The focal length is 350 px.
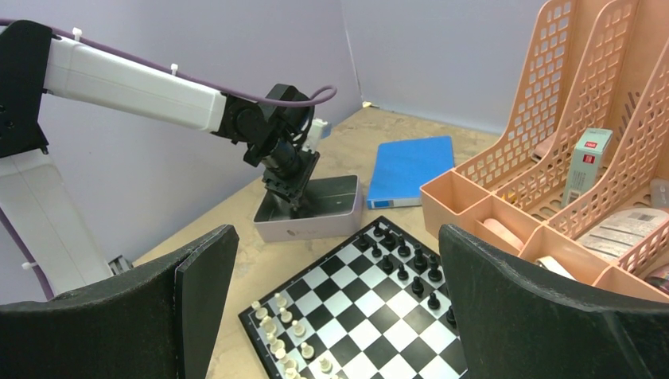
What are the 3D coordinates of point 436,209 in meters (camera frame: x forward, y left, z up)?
(0.498, -0.148, -0.029)

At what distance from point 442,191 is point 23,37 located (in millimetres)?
514

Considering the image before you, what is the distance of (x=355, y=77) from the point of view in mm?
986

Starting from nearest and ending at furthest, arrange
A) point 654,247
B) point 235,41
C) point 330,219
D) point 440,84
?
point 654,247
point 330,219
point 235,41
point 440,84

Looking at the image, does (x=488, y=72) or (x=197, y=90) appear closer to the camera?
(x=197, y=90)

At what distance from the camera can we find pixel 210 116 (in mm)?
429

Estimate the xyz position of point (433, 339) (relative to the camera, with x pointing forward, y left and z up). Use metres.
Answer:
(0.406, -0.118, -0.179)

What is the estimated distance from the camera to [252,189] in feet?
2.64

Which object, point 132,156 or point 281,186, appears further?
point 132,156

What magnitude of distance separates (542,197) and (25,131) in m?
0.65

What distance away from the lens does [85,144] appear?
62.5 cm

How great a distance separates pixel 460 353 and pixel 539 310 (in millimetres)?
365

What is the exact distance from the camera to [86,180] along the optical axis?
64.2cm

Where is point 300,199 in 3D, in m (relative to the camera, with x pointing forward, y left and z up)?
(0.642, 0.063, -0.019)

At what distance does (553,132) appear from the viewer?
0.62 m

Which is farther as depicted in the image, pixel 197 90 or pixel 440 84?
pixel 440 84

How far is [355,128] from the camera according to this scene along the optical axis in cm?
91.4

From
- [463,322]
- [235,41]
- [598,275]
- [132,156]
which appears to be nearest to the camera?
[463,322]

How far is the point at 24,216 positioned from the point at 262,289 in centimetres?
31.8

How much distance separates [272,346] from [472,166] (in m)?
0.41

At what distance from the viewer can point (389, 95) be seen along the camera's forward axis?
0.93 metres

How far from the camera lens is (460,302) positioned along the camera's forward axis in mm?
121

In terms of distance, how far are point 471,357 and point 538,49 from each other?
53.3 cm
